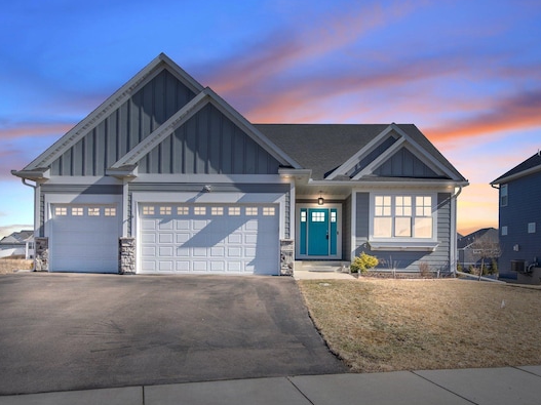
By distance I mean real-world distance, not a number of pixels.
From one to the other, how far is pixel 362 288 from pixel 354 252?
5.60 meters

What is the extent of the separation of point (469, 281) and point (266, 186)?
7.91 metres

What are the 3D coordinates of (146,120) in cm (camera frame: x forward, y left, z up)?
(1897, 434, 287)

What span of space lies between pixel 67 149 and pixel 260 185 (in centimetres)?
672

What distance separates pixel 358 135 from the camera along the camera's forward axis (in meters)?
24.2

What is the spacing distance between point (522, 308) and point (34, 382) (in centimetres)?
1119

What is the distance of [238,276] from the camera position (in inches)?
668

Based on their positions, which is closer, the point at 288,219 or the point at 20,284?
the point at 20,284

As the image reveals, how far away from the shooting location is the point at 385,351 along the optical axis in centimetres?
909

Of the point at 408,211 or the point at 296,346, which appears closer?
the point at 296,346

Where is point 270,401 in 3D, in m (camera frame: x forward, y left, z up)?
(6.67, 0.00, -2.44)

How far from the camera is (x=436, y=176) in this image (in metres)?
20.3

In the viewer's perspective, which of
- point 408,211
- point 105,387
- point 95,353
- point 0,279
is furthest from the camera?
point 408,211

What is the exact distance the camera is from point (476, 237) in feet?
174

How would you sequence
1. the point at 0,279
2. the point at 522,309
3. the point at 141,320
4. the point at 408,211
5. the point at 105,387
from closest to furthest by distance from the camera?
the point at 105,387
the point at 141,320
the point at 522,309
the point at 0,279
the point at 408,211

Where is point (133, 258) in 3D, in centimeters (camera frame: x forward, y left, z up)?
(1750, 439, -181)

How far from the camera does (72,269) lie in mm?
18446

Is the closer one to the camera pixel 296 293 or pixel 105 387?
pixel 105 387

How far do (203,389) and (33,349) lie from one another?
3.40 m

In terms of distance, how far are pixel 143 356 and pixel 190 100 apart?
11793 millimetres

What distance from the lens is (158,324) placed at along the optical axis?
34.2ft

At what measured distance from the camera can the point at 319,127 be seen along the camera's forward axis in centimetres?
2501

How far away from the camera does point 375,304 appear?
1282cm
